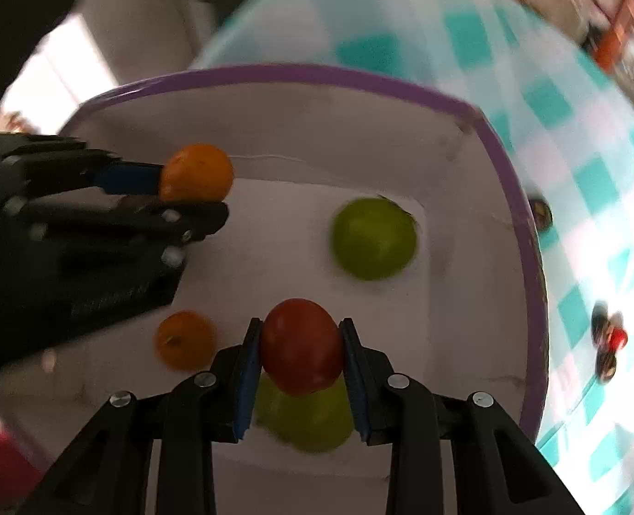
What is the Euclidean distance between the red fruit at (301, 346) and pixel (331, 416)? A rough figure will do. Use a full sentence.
As the crow flies, the red fruit at (301, 346) to pixel (331, 416) is 0.07 m.
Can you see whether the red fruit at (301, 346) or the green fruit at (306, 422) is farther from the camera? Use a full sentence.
Of the red fruit at (301, 346) and the green fruit at (306, 422), the more distant from the viewpoint is the green fruit.
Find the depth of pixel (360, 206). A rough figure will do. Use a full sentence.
The camera is separated from pixel (360, 206) by 0.18 m.
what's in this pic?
A gripper holds a red tomato-like fruit over a white bin with a purple rim that has green and orange fruit in it.
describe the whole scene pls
A black gripper is pinching a round red fruit above a white container with a purple rim, and another black gripper at the left is next to an orange fruit. Two green fruits and another orange one are in the container. A teal and white checkered cloth is at the right with a few small dark and red items on it.
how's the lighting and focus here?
dim inside the bin, bright at the edges, a bit soft
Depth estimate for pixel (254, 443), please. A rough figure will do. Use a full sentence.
In camera coordinates, pixel (254, 443) has a depth of 0.18 m.
